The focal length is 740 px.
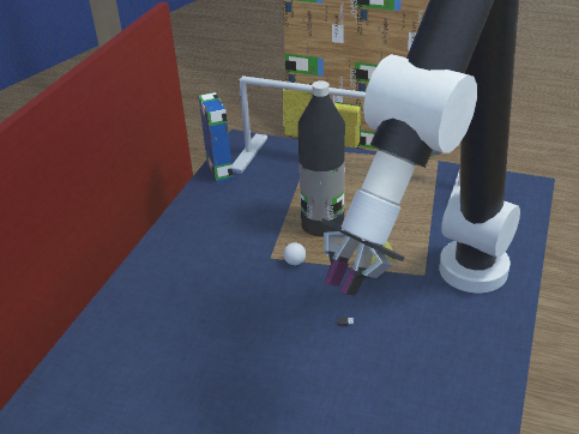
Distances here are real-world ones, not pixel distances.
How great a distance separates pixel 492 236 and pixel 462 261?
102 millimetres

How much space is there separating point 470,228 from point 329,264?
0.284 m

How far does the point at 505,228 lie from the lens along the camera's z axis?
1.253 metres

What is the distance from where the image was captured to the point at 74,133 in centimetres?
144.9

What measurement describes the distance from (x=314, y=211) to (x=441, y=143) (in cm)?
58.8

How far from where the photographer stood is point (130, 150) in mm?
1655

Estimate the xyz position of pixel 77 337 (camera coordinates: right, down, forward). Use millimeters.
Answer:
(-367, 209, 1276)

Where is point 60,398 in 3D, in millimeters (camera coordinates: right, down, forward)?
(-364, 289, 1168)

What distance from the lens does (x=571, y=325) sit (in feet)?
7.416

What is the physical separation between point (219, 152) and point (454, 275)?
58.5cm

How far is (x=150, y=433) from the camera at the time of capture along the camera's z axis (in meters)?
1.105

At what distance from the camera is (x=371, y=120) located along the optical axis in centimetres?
91.3

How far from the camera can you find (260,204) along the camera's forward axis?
5.164 feet

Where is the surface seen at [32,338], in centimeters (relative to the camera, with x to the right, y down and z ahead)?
(-49.6, 23.6, 142.8)

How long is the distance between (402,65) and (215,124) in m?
0.734

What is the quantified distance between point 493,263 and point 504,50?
44.9 cm

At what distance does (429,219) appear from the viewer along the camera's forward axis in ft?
4.933

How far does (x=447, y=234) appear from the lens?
1.305 metres
